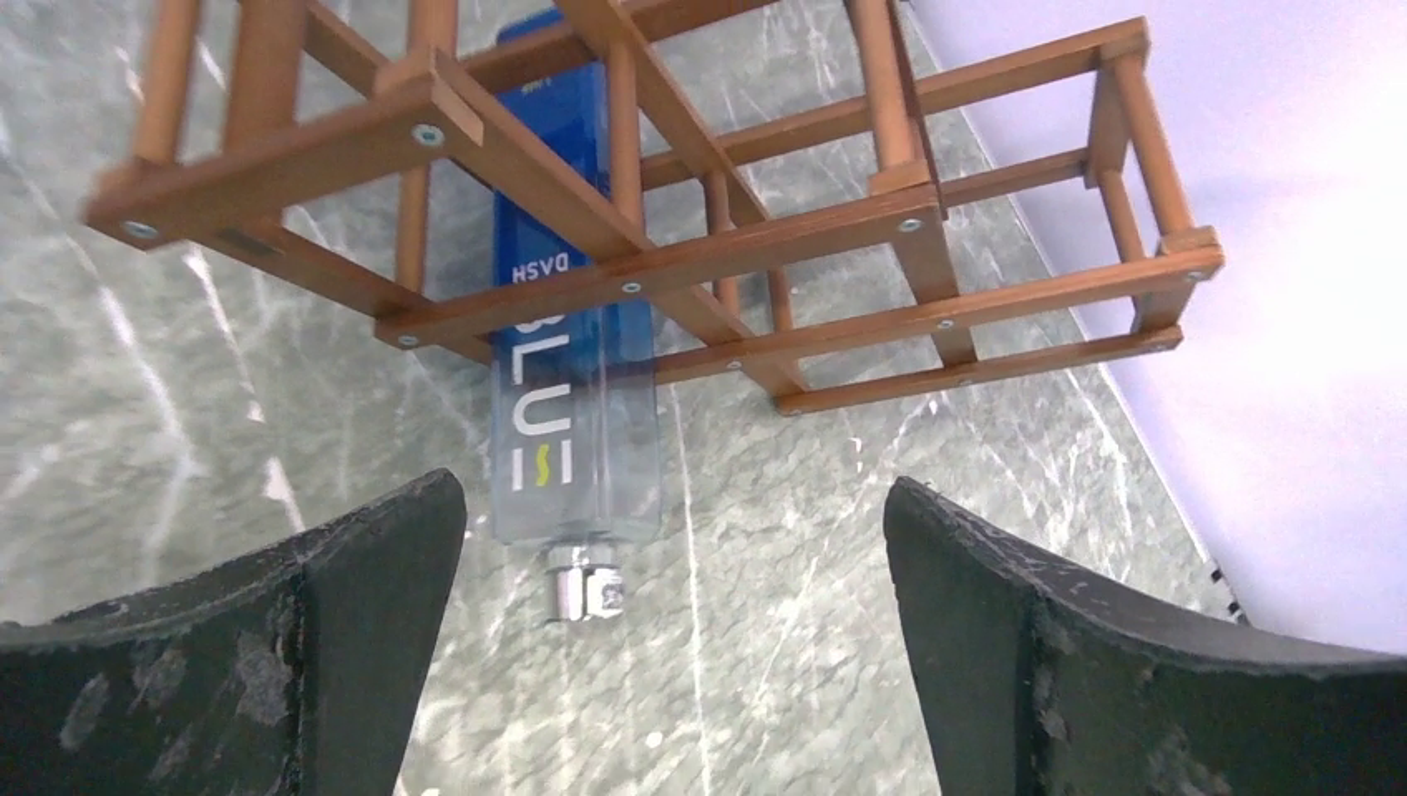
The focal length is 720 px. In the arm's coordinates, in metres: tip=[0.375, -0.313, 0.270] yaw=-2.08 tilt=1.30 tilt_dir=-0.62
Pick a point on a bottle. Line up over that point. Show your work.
Bottle: pixel (573, 448)
Where the gripper would land: (501, 609)
Error right in the picture ~ 0.009 m
Error up in the picture ~ 0.057 m
Picture right, in the arm's axes = (cos(yaw), sin(yaw)) = (cos(-2.08), sin(-2.08)) = (-0.487, -0.873)
Picture up, in the arm's axes = (-sin(yaw), cos(yaw)) = (0.873, -0.487)
Move = error right * picture right + error up * picture up = 0.009 * (-0.487, -0.873) + 0.057 * (0.873, -0.487) = (0.045, -0.036) m
Target = tip + move = (0.375, -0.313) + (0.045, -0.036) = (0.420, -0.349) m
Length of the move = sqrt(0.045**2 + (-0.036)**2) = 0.058 m
Lined up to begin with (within 0.02 m)? 0.058 >= 0.02, so no
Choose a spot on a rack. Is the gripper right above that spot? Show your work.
Rack: pixel (213, 199)
Where the gripper would land: (501, 609)
Error right in the picture ~ -0.116 m
Error up in the picture ~ 0.090 m
Picture right, in the arm's axes = (cos(yaw), sin(yaw)) = (cos(-2.08), sin(-2.08)) = (-0.487, -0.873)
Picture up, in the arm's axes = (-sin(yaw), cos(yaw)) = (0.873, -0.487)
Move = error right * picture right + error up * picture up = -0.116 * (-0.487, -0.873) + 0.090 * (0.873, -0.487) = (0.135, 0.057) m
Target = tip + move = (0.375, -0.313) + (0.135, 0.057) = (0.510, -0.256) m
Length of the move = sqrt(0.135**2 + 0.057**2) = 0.147 m
Lined up (within 0.02 m)? 0.147 >= 0.02, so no
